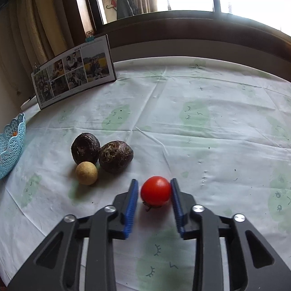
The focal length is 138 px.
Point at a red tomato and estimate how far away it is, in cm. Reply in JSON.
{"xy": [155, 190], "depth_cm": 10.4}
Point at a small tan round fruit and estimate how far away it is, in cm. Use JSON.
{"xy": [86, 173], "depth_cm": 12.9}
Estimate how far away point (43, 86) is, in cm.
30.2
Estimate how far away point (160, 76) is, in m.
0.295
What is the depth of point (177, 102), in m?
0.216
